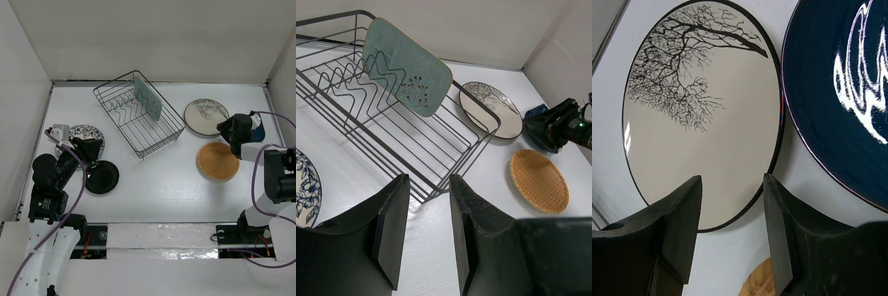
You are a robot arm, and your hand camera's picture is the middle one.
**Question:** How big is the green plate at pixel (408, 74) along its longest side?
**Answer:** 21.1 cm.

